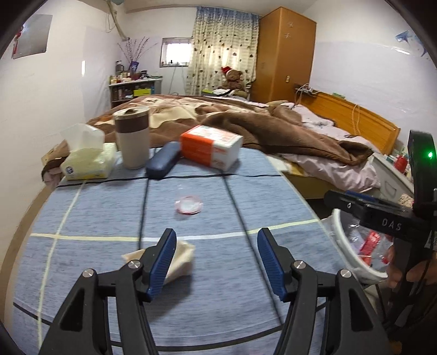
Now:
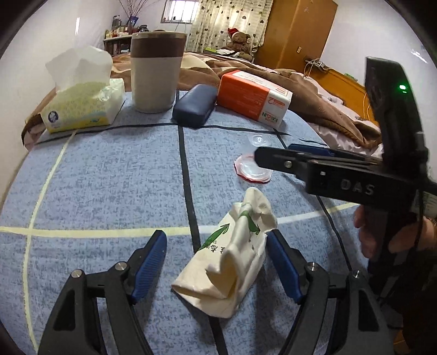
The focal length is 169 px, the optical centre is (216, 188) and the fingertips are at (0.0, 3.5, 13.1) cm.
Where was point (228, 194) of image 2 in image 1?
[165, 221]
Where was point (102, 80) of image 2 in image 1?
[99, 147]
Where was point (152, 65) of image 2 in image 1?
[129, 138]
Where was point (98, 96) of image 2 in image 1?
[97, 160]
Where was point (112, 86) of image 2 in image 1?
[106, 151]
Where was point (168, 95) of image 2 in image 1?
[143, 156]
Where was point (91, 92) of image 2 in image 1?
[92, 156]
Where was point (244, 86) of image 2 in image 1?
[195, 141]
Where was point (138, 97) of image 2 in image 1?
[124, 158]
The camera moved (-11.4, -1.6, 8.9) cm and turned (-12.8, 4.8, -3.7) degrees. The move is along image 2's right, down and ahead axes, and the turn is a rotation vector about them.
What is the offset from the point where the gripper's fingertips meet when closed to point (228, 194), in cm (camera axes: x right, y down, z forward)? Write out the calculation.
Same point in image 1: (165, 221)
Lens distortion: small
With the camera's turn undone = (165, 221) rotated by (12.8, -4.8, 3.7) degrees = (149, 179)
Shift in x = 149 - 228 = -79 px
Pixels from centre = 149 - 216 = -67 px
Depth = (focal length * move right - pixels from centre * move ahead) / shift = (169 * (-11.4) - (-67) * 8.9) / (-79) = (-1926.6 - (-596.3)) / (-79) = -1330.3 / (-79) = 16.8 cm
Right of the camera = (x - centre x) * depth / focal length = (228 - 216) * 16.8 / 169 = 1.2 cm
Down from the camera = (y - centre y) * depth / focal length = (194 - 188) * 16.8 / 169 = 0.6 cm
From the fingertips = (right, down, depth) - fingertips = (1.2, 0.6, 16.8) - (0.0, 3.5, 13.1) = (1.2, -2.9, 3.7) cm
Between the fingers? no
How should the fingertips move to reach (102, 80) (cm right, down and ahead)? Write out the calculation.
Same point in image 1: (99, 147)
Lens distortion: too large to triangulate
Depth: about 16.4 cm
Right of the camera: about -16.6 cm
Down from the camera: about -15.7 cm
From the fingertips = (right, down, depth) - fingertips = (-16.6, -15.7, 16.4) - (0.0, 3.5, 13.1) = (-16.6, -19.2, 3.3) cm
Between the fingers? no
